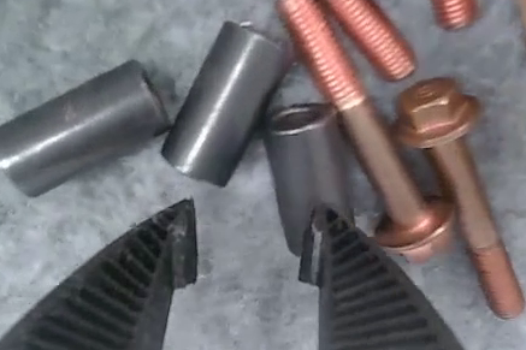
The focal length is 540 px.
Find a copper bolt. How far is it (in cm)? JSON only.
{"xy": [415, 230], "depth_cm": 13.2}
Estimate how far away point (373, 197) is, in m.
0.144
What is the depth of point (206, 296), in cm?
14.4
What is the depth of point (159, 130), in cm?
12.3
